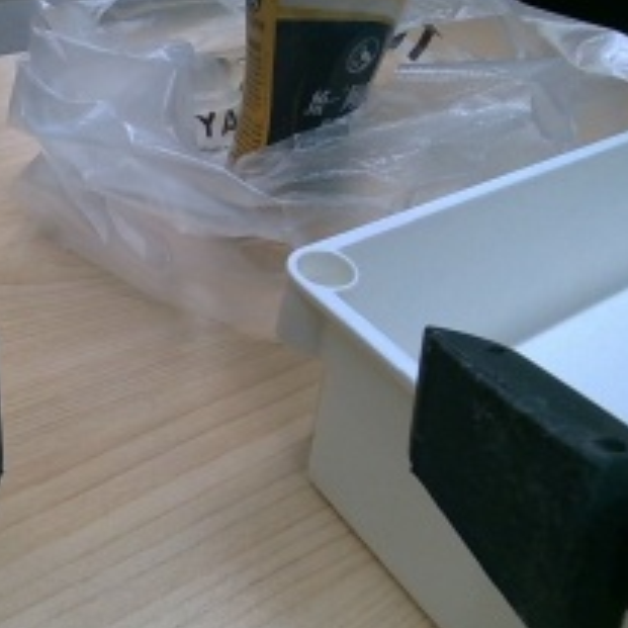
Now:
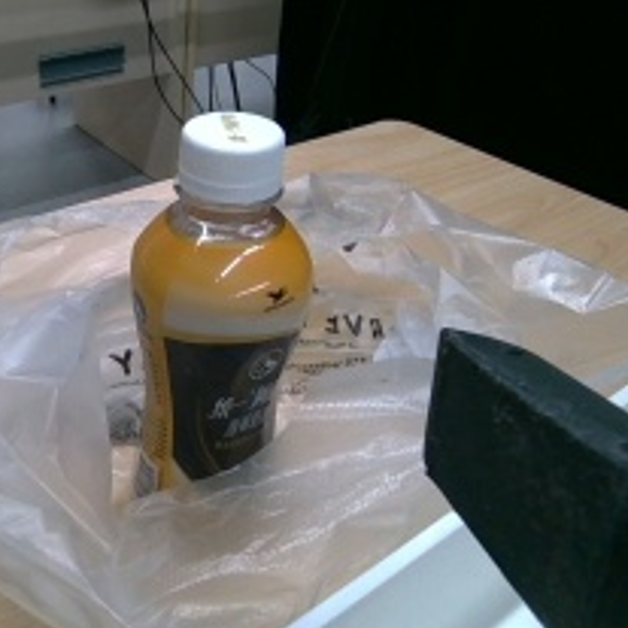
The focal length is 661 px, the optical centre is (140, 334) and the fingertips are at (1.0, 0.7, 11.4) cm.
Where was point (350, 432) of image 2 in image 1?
[442, 93]
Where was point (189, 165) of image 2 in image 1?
out of view
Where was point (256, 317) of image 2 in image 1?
out of view
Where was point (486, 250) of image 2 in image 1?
[554, 35]
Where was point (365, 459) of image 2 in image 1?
[457, 116]
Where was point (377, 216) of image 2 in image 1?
[450, 5]
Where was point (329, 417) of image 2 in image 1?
[421, 80]
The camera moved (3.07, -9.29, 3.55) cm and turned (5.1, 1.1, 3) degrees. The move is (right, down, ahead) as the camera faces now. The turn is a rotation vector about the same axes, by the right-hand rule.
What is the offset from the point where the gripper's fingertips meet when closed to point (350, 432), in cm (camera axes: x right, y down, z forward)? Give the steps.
Match in image 1: (442, 93)
Lens distortion: small
Corrected for the turn = (442, 93) rotated by (-5.1, -1.1, -3) degrees = (407, 145)
Disparity in y = 145 - 432 = -287 px
Pixels from centre = 145 - 334 = -189 px
Depth = (focal length * move down - pixels from centre * move ahead) / disparity = (661 * (-9.29) - (-189) * 3.55) / (-287) = (-6140.69 - (-670.95)) / (-287) = -5469.74 / (-287) = 19.1 cm
Right of the camera = (x - centre x) * depth / focal length = (350 - 140) * 19.1 / 661 = 6.1 cm
Down from the camera = (y - centre y) * depth / focal length = (432 - 334) * 19.1 / 661 = 2.8 cm
Offset = (right, down, depth) - fingertips = (6.1, 2.8, 19.1) - (1.0, 0.7, 11.4) = (5.1, 2.1, 7.7) cm
Between the fingers? no
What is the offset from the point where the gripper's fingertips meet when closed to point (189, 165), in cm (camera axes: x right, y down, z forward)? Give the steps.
Match in image 1: out of view, so can't triangulate
Depth by eye: about 18.4 cm
Right of the camera = (x - centre x) * depth / focal length = (189 - 140) * 18.4 / 661 = 1.4 cm
Down from the camera = (y - centre y) * depth / focal length = (165 - 334) * 18.4 / 661 = -4.7 cm
Offset = (right, down, depth) - fingertips = (1.4, -4.7, 18.4) - (1.0, 0.7, 11.4) = (0.4, -5.4, 7.0) cm
Between the fingers? no
